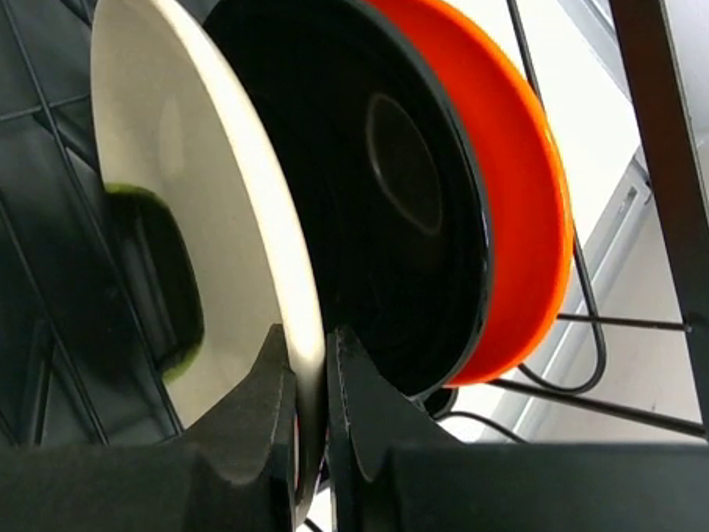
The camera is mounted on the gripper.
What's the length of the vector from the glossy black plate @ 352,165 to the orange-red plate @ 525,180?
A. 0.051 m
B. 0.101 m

A

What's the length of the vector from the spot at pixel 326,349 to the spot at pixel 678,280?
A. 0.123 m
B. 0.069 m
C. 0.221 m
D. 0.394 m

A

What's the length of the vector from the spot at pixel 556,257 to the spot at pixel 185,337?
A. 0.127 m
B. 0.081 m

A

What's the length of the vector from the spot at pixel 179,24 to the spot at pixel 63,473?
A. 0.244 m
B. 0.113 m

B

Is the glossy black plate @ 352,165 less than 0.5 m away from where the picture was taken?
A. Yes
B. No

A

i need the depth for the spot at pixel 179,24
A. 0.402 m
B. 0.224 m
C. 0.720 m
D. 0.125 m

D

